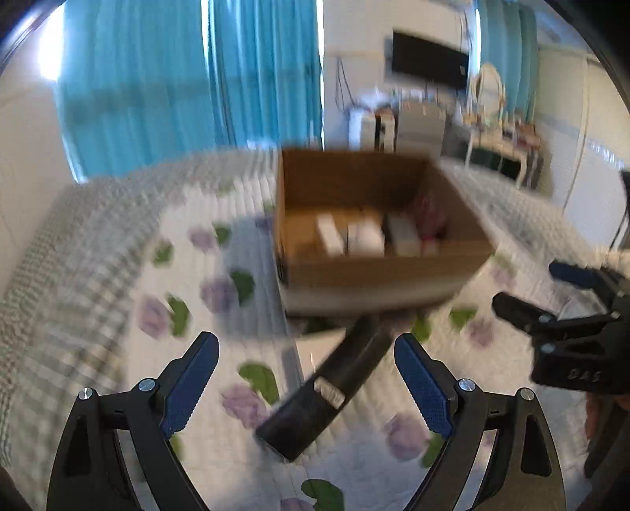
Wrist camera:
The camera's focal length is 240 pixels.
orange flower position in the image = not in frame
